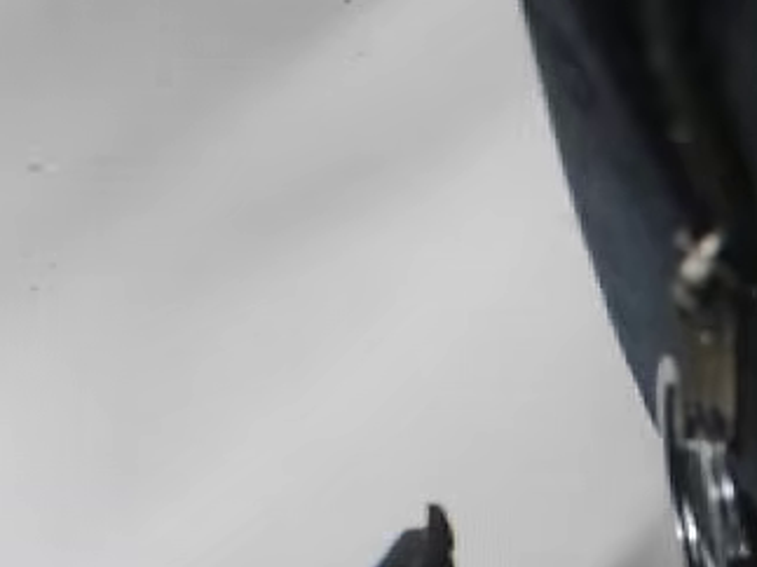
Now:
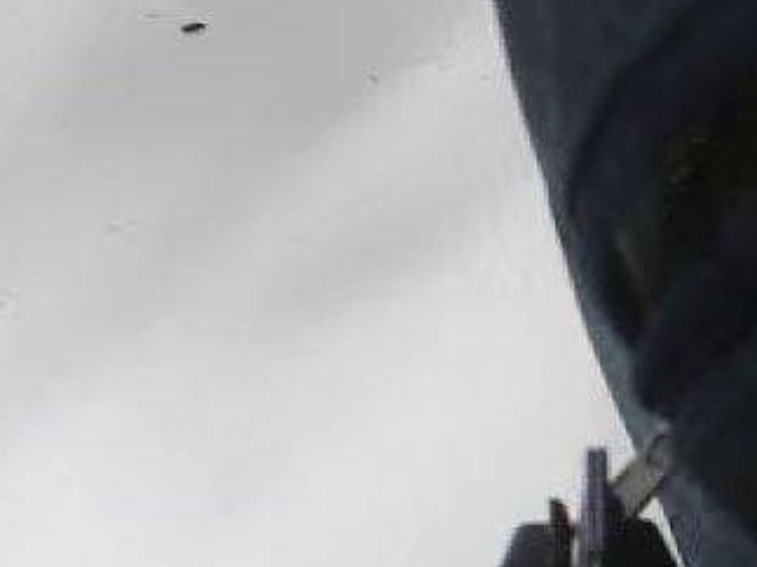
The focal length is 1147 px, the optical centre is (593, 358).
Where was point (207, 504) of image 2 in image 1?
[108, 489]
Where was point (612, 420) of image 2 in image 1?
[616, 390]
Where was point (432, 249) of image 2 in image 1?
[404, 189]
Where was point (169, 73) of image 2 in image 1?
[116, 1]
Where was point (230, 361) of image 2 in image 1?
[153, 319]
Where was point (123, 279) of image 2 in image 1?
[38, 226]
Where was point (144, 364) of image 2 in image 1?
[51, 322]
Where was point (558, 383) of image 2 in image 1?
[550, 344]
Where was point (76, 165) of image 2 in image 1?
[0, 100]
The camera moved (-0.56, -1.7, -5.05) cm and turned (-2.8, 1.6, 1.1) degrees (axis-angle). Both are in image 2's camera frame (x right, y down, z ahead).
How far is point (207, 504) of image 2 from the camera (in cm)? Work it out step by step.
Match in image 1: (108, 489)
Lens distortion: small
Corrected for the turn = (108, 489) rotated by (2.8, -1.6, -1.1) degrees = (74, 443)
Shift in x = 74 - 207 = -133 px
Pixels from centre = 74 - 593 = -519 px
Depth = (focal length * move right - pixels from centre * move ahead) / shift = (1147 * (-0.56) - (-519) * (-5.05)) / (-133) = (-642.32 - 2620.95) / (-133) = -3263.27 / (-133) = 24.5 cm
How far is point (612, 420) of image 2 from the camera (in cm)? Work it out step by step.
Match in image 1: (616, 390)
Lens distortion: small
Corrected for the turn = (616, 390) rotated by (2.8, -1.6, -1.1) degrees = (584, 334)
Shift in y = 334 - 420 = -86 px
Pixels from centre = 334 - 358 = -24 px
Depth = (focal length * move down - pixels from centre * move ahead) / shift = (1147 * (-1.7) - (-24) * (-5.05)) / (-86) = (-1949.9 - 121.2) / (-86) = -2071.1 / (-86) = 24.1 cm
